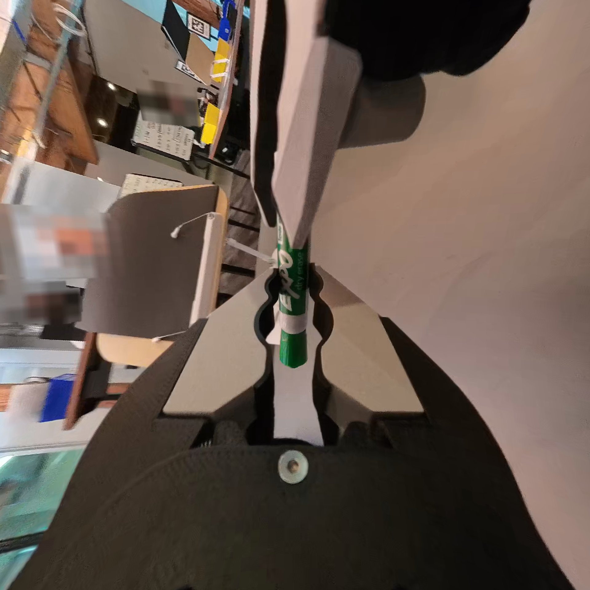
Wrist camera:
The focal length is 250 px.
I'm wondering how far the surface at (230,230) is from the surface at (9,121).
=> 2.92m
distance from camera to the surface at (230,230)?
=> 4.53m
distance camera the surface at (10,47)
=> 2.49m
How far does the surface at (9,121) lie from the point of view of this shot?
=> 3.04m
